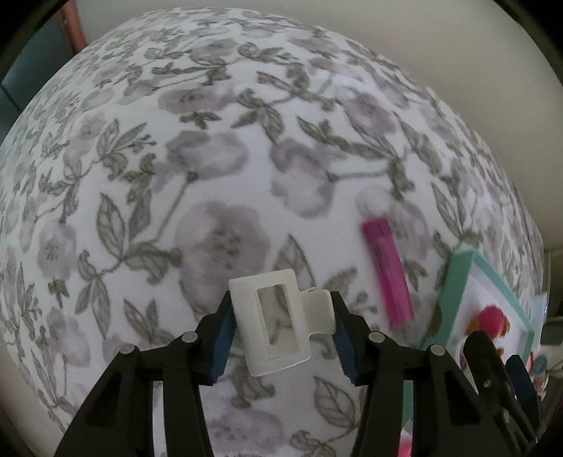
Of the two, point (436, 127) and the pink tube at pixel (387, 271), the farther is point (436, 127).
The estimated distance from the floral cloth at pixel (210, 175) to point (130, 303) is 11 centimetres.
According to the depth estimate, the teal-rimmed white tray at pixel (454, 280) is 13 centimetres from the camera.
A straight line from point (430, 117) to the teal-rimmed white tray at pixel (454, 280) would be 21 centimetres long.
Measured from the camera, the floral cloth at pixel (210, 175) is 14 centimetres away.
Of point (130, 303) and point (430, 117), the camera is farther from point (430, 117).
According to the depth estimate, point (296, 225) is 14 centimetres from the camera.
